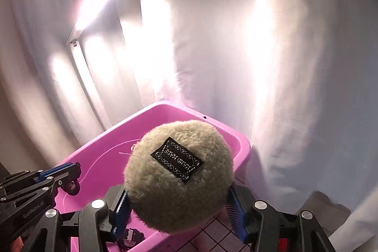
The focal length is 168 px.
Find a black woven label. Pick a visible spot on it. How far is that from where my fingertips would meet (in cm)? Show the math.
Where the fingertips would meet: at (180, 179), depth ≈ 12.9 cm
Black woven label: at (177, 159), depth ≈ 8.6 cm
Ahead = object depth − fingertip depth = 8.6 − 12.9 = -4.3 cm
Right of the fingertips ≈ -0.2 cm
Down from the fingertips ≈ -2.3 cm
Total distance = √(ahead² + right² + down²) = √((-4.3)² + (-0.2)² + (-2.3)²) = 4.9 cm
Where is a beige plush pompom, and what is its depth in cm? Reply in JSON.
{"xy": [178, 176], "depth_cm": 8.2}
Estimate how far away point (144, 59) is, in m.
0.40
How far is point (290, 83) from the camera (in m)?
0.13
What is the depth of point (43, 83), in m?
0.37
